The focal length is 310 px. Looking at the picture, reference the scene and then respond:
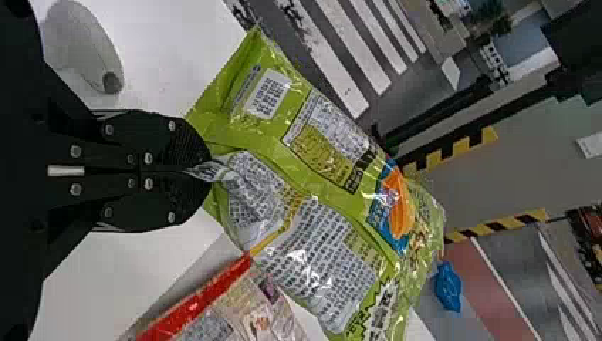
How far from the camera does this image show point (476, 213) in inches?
83.48

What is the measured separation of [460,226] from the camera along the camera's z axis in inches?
87.01

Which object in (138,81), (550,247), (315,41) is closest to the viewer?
(138,81)

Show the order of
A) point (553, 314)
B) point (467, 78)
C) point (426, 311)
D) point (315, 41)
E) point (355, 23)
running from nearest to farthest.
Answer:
point (426, 311) < point (315, 41) < point (355, 23) < point (553, 314) < point (467, 78)

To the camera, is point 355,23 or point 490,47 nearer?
point 355,23

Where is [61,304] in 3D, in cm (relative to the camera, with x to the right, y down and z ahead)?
(-20.4, 11.3, 25.5)

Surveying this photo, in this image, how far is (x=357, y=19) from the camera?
3468 millimetres

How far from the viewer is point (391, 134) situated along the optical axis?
260.2cm

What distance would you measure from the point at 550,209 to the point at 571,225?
341.98 inches

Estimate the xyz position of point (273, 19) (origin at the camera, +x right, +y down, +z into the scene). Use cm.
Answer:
(-23.0, -106.1, 217.2)

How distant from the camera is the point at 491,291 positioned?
9.836ft

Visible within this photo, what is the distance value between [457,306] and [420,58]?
402.4cm

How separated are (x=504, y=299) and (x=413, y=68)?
3.063 meters

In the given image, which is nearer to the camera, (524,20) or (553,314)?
(553,314)

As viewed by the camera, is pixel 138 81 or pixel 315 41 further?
pixel 315 41

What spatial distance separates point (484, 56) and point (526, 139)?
11.769 m

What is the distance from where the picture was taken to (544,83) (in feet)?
6.425

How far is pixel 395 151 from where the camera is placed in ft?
8.468

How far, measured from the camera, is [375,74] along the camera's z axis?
124.41 inches

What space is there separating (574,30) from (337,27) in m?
2.186

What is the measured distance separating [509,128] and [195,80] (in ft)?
6.481

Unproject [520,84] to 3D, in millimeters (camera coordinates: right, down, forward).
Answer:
(1507, -595, 2148)

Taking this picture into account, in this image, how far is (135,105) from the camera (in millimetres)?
344
